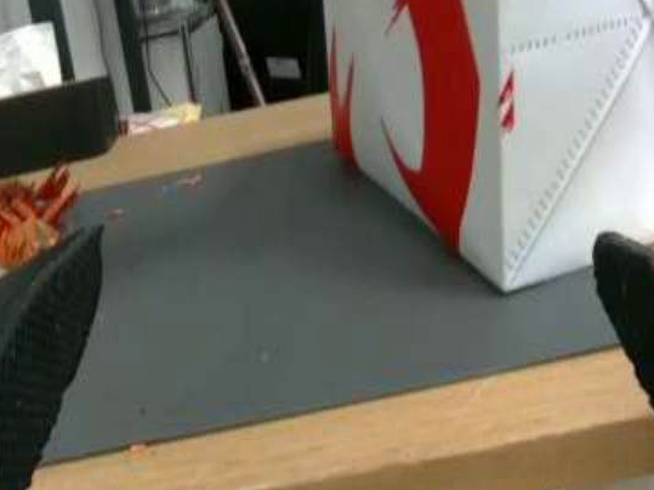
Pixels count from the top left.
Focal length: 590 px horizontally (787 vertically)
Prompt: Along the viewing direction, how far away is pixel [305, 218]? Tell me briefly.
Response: 44.1 centimetres or so.

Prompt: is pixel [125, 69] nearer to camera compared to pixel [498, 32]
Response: No

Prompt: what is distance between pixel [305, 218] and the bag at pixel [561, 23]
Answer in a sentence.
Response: It comes to 21.4 centimetres.

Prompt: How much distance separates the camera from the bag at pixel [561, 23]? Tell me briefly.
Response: 28.1 centimetres.

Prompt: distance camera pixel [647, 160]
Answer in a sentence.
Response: The camera is 31.0 centimetres from pixel [647, 160].

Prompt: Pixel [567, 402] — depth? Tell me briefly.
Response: Looks like 23.0 centimetres.

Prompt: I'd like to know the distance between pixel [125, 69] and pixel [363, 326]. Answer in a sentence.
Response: They're about 133.0 centimetres apart.

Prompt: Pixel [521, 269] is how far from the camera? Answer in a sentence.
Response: The depth is 30.3 centimetres.

